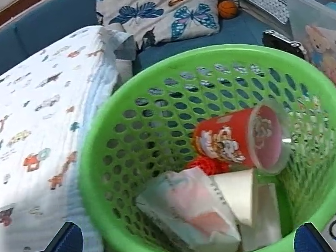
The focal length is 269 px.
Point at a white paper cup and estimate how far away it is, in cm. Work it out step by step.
Pixel: (236, 193)
Opposite edges: (232, 172), (238, 220)
Size in the image = sqrt((238 - 232)**2 + (220 - 172)**2) = 48 px
Real size ~ 5.7 cm
Distance = focal length * real size / size in the image = 269 * 5.7 / 48 = 31.9 cm
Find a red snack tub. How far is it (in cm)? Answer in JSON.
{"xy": [229, 140], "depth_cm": 31.3}
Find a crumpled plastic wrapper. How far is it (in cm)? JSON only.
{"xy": [193, 212], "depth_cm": 30.3}
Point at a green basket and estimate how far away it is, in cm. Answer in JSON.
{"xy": [324, 96], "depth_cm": 24.2}
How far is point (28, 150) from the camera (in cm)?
30.9
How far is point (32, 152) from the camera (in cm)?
30.2
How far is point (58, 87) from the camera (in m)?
0.401
